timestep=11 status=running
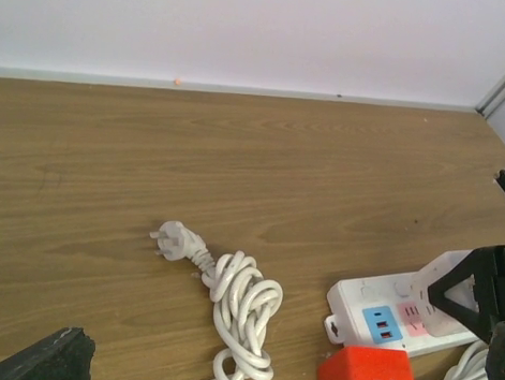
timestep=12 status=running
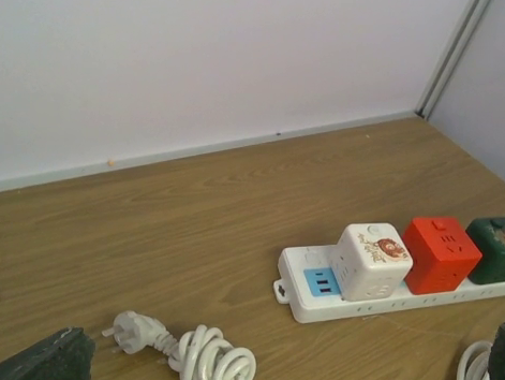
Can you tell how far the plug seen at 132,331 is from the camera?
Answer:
35.2 centimeters from the camera.
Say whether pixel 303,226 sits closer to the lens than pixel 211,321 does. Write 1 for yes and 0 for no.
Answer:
0
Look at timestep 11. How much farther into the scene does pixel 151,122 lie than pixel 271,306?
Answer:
Looks like 13.6 centimeters.
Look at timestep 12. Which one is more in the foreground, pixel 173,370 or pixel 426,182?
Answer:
The nearer one is pixel 173,370.
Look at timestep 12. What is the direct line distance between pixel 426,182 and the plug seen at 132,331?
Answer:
approx 50.4 centimeters
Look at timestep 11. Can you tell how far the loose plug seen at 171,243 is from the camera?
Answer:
Somewhere near 37.3 centimeters.
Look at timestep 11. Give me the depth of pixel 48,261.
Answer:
35.3 centimeters from the camera.
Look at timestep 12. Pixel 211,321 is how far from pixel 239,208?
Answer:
It comes to 16.3 centimeters.
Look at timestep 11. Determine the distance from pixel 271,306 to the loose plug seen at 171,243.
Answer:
10.2 centimeters or so.
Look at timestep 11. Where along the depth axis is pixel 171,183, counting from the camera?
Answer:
44.5 centimeters, roughly.
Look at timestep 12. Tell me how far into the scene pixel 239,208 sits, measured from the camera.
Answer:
Maybe 52.8 centimeters.
